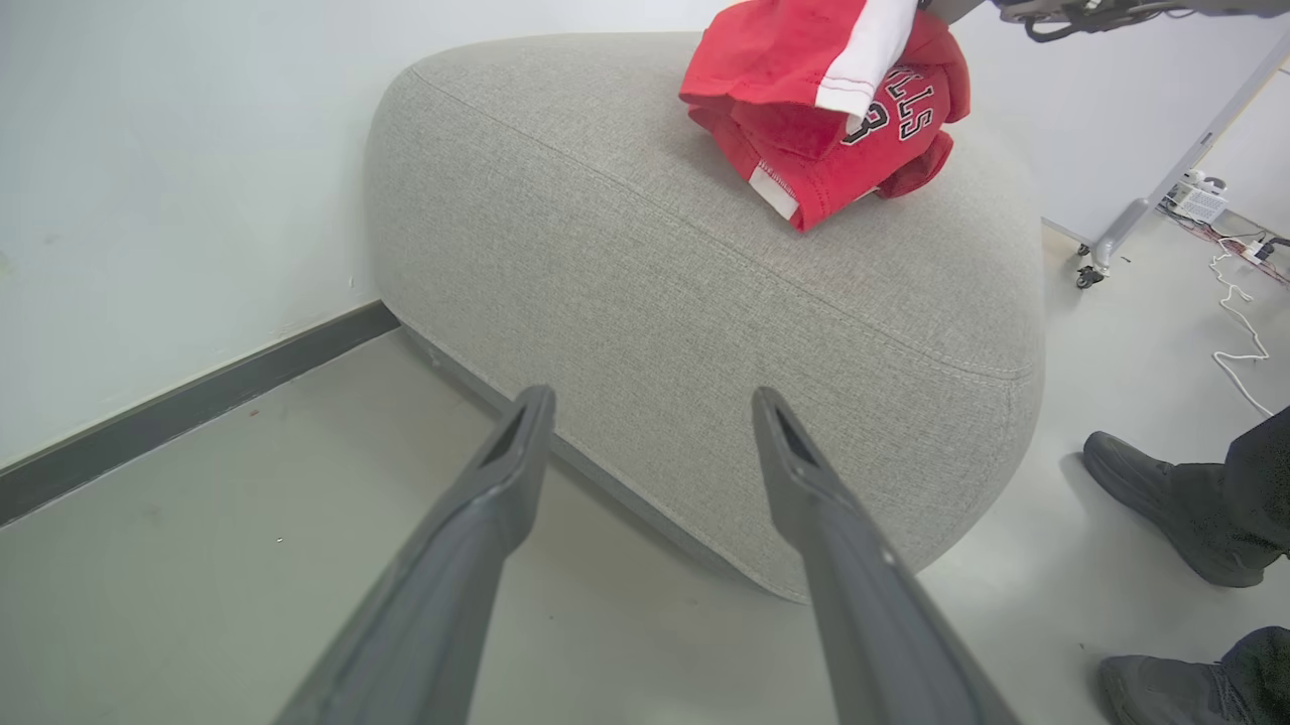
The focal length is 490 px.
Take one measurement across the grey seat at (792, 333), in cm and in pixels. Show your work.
True size ≈ 52.4 cm
Edge pixels: (364, 192), (1038, 414)
Size in the image = √((1038 - 364)² + (414 - 192)²) = 710 px
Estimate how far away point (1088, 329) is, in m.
1.085
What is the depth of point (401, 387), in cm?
55.2
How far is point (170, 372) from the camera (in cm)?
41.5
